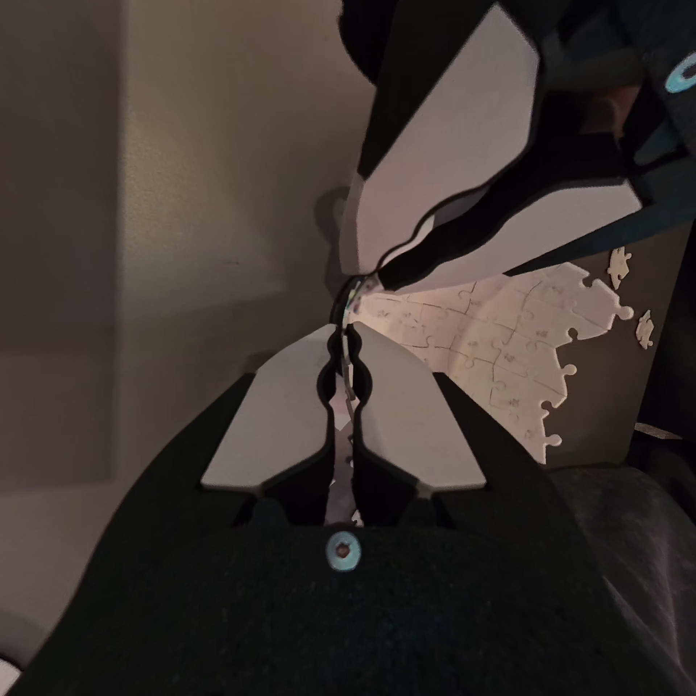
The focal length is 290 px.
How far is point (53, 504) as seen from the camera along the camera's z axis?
5.24 inches

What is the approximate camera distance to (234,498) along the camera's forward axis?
0.061 metres

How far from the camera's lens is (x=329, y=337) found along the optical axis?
0.113m

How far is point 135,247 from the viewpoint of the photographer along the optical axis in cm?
13.0

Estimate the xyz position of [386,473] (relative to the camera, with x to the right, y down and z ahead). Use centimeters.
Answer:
(0.9, 2.9, 6.7)

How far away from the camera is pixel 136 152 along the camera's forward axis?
12.4 centimetres

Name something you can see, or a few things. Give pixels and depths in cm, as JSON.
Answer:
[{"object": "assembled puzzle sheet", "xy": [520, 339], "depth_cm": 16.9}]

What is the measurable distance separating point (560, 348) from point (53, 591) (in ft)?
1.218

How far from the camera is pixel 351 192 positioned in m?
0.091

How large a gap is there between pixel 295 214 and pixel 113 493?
6.53 inches

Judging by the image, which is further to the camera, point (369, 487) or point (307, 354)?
point (307, 354)

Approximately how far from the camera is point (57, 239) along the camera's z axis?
11.9cm

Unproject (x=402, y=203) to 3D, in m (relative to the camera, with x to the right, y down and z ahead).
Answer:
(0.016, -0.043, 0.086)

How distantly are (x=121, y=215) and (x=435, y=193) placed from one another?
131mm

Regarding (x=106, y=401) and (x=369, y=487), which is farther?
(x=106, y=401)

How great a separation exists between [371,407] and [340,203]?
0.415 feet

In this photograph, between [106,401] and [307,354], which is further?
[106,401]

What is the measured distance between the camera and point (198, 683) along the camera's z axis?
0.120ft
